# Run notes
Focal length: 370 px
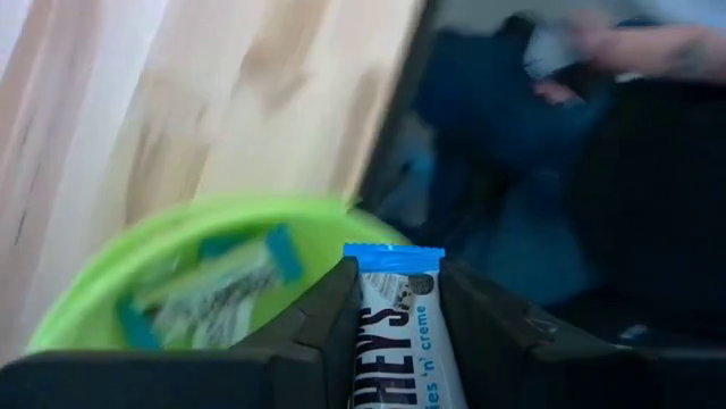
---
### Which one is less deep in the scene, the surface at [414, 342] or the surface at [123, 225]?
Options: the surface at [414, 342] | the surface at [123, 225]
the surface at [414, 342]

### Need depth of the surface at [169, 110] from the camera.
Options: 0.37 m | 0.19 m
0.19 m

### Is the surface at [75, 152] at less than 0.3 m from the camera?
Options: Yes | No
Yes

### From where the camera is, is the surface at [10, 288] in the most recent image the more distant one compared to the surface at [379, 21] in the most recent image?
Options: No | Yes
No

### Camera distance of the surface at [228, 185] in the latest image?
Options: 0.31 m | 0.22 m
0.22 m

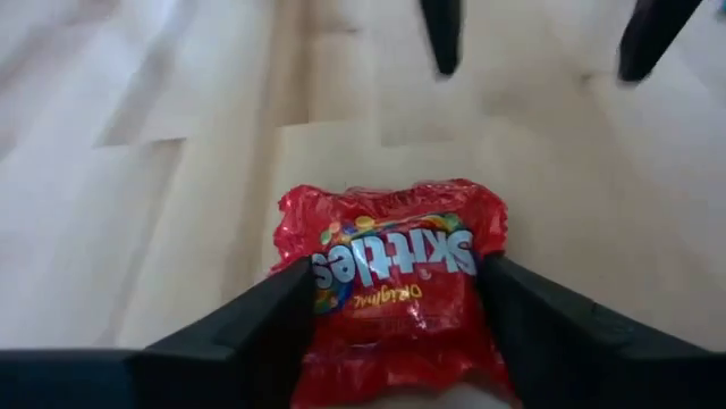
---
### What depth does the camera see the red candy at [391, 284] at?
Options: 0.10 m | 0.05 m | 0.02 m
0.10 m

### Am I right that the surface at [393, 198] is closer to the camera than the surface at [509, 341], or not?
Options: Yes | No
No

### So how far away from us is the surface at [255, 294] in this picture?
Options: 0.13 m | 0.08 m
0.08 m

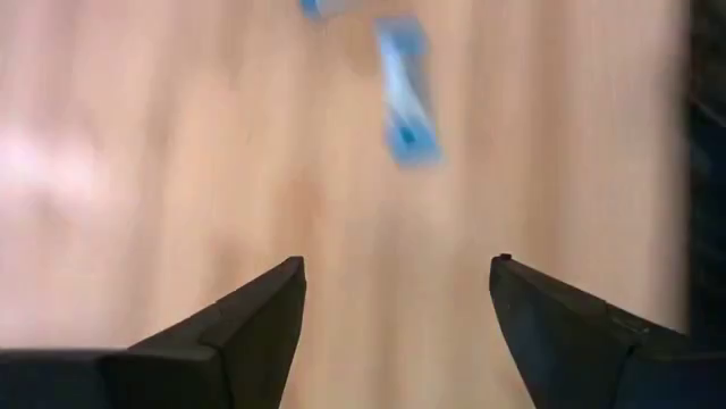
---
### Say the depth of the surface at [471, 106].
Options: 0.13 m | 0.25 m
0.25 m

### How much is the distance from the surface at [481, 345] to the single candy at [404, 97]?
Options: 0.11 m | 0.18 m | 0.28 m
0.18 m

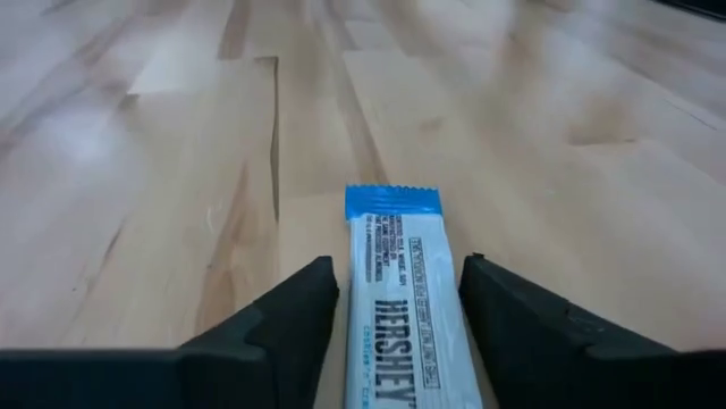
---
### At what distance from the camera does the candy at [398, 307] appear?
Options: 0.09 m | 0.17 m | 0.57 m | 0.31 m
0.09 m

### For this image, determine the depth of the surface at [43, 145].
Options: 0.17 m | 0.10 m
0.17 m

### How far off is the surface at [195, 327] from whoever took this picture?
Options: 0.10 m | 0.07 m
0.10 m

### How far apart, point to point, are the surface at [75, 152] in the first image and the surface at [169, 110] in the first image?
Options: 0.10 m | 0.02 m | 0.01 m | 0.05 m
0.05 m

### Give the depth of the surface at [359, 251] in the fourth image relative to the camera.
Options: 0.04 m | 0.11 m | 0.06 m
0.11 m

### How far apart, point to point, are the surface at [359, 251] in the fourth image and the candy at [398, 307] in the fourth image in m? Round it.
0.02 m

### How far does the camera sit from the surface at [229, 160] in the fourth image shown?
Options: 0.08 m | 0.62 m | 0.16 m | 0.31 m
0.16 m

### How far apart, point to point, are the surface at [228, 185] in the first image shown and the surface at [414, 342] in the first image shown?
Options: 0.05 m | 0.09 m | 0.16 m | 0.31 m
0.16 m

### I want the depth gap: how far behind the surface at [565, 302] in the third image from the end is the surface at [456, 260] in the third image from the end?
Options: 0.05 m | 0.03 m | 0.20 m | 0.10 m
0.03 m

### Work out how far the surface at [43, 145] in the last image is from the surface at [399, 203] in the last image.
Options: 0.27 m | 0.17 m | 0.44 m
0.17 m

